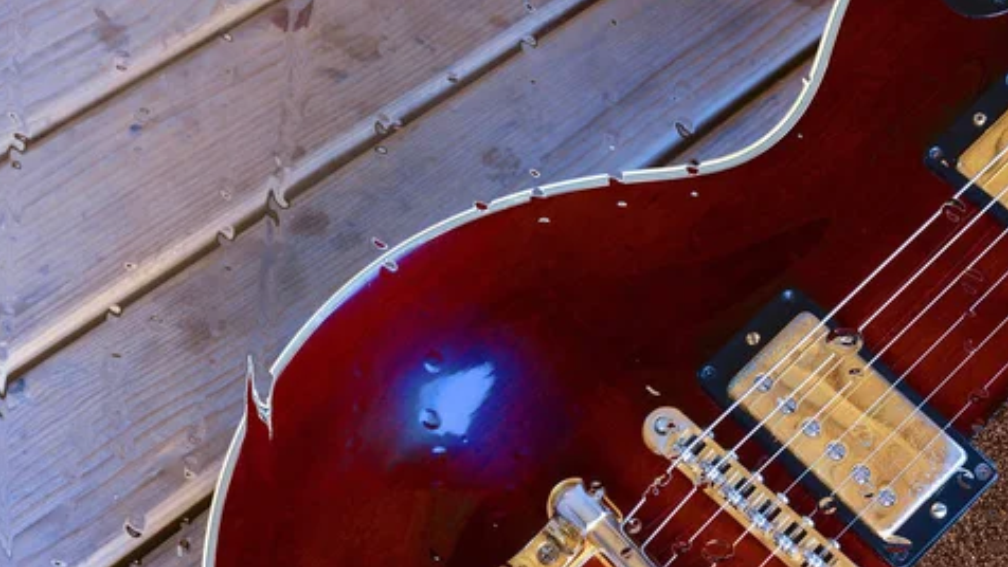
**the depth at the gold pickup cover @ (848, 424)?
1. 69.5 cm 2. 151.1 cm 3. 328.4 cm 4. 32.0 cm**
1. 69.5 cm

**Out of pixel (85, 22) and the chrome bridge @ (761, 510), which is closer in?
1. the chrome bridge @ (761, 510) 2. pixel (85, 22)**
1. the chrome bridge @ (761, 510)

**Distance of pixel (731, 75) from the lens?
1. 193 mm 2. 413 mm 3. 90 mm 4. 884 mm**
4. 884 mm

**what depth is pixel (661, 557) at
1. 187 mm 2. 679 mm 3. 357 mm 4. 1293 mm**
2. 679 mm

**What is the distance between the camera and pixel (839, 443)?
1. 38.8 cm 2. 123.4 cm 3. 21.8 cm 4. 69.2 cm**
4. 69.2 cm

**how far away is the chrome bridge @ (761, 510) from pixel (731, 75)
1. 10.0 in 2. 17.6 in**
1. 10.0 in

